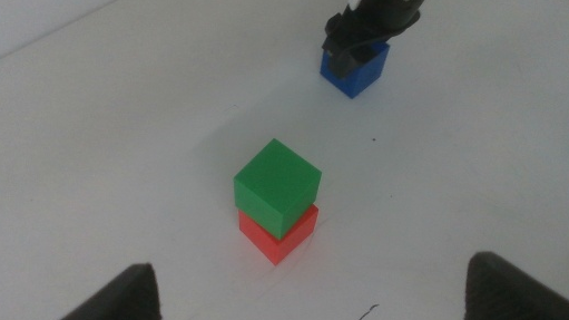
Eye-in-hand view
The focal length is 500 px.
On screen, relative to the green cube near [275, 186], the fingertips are lower.
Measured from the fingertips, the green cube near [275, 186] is 26.0 cm away.
